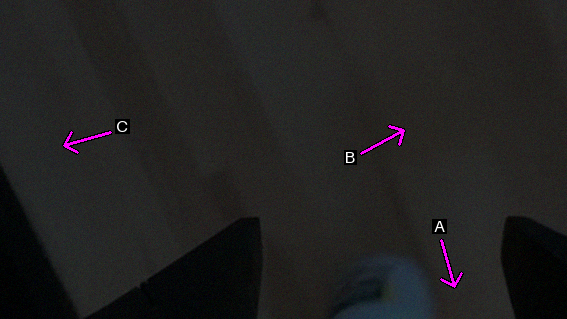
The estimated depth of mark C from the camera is 28.6cm.
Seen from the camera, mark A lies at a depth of 25.5cm.
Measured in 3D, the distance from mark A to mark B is 8.0cm.
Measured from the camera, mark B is 24.9cm away.
